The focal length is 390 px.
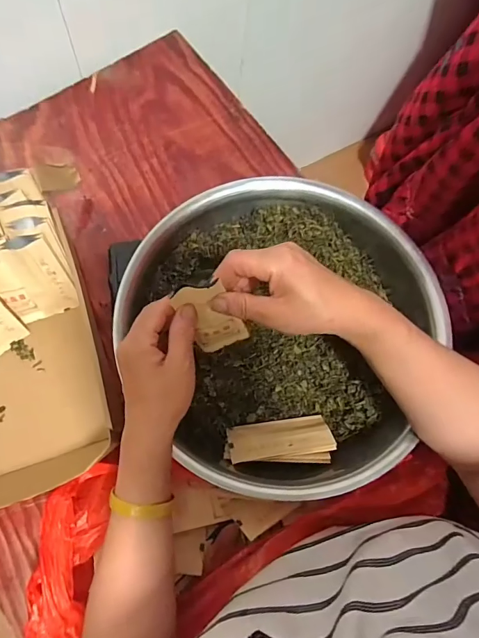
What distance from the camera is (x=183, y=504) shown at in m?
0.404

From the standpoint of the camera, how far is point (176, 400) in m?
0.322

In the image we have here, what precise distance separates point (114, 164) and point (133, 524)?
1.538 feet

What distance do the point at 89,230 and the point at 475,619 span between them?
552 mm

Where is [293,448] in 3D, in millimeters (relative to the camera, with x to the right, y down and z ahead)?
(56, 141, 413)

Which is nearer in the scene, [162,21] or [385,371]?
[385,371]

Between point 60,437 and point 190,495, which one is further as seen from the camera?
point 60,437

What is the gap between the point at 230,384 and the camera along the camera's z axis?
433mm

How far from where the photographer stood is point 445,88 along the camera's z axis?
15.19 inches

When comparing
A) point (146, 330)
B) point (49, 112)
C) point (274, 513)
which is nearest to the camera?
point (146, 330)

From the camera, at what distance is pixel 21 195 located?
1.414 feet

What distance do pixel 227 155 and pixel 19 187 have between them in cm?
28.5

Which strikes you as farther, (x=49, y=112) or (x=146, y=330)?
(x=49, y=112)

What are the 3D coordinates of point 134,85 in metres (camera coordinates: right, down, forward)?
(-0.158, -0.337, 0.605)

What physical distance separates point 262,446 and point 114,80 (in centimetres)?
56.0

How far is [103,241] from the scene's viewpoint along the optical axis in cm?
53.1

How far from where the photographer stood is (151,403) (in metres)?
0.312

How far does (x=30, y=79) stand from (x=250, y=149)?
1.245 feet

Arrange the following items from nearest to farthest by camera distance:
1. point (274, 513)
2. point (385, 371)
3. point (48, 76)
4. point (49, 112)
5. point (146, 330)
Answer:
point (146, 330) → point (385, 371) → point (274, 513) → point (49, 112) → point (48, 76)

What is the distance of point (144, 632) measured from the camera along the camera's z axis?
305mm

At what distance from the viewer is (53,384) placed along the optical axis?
463mm

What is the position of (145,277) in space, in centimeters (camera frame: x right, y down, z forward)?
(-10.2, -4.2, 42.1)

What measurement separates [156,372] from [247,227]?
0.232 m
